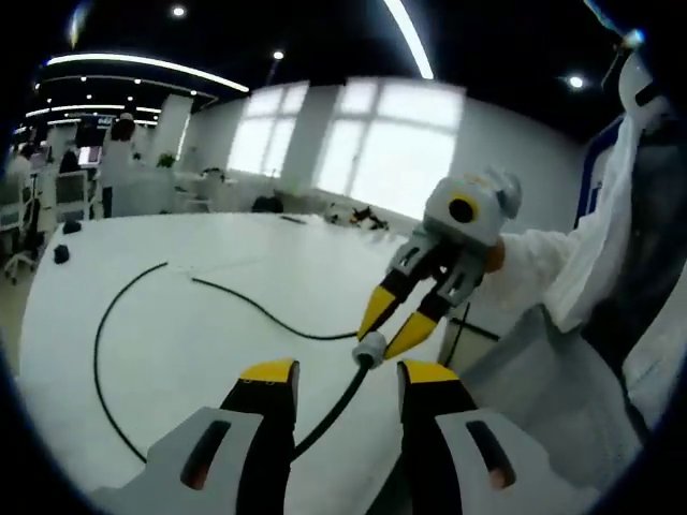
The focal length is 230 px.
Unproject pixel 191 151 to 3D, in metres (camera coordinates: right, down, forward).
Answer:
(-3.517, -2.444, 3.840)

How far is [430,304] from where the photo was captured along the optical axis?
0.176m

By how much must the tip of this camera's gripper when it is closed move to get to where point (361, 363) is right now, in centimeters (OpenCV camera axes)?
(0.7, 1.7, 3.7)

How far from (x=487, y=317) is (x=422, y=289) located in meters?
1.931

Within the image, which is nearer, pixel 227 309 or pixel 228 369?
pixel 228 369

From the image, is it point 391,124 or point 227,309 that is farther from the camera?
point 391,124

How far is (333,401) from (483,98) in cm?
285.7

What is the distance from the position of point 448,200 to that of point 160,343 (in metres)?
0.424

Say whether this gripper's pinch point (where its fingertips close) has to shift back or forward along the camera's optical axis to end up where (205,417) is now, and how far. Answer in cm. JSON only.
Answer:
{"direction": "back", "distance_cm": 6.6}

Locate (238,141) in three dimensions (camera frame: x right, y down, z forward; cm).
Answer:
(-188.0, -206.5, 325.3)

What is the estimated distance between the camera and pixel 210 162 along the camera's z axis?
360.7cm

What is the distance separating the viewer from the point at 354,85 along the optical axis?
90.62 inches

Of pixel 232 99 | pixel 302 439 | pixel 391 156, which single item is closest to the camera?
pixel 302 439

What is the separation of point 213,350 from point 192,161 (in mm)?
5319

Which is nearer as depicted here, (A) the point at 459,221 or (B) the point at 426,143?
(A) the point at 459,221

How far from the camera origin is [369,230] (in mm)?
1852

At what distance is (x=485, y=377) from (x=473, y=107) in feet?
8.693

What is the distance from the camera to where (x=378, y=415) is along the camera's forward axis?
26.8 cm

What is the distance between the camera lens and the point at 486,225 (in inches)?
6.42

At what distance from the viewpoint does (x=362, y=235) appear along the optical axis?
154.3 centimetres

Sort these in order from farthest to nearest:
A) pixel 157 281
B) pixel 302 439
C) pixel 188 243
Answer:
pixel 188 243
pixel 157 281
pixel 302 439

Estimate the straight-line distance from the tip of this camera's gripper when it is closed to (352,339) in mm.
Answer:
338

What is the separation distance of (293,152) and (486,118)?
8.152 ft

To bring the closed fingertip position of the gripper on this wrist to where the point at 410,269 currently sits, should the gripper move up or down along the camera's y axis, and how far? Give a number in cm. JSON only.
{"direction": "up", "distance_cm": 4.9}

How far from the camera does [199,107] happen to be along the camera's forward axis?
3.641 meters

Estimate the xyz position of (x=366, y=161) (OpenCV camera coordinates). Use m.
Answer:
(0.229, -1.133, 2.451)

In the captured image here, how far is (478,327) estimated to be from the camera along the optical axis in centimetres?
221.8
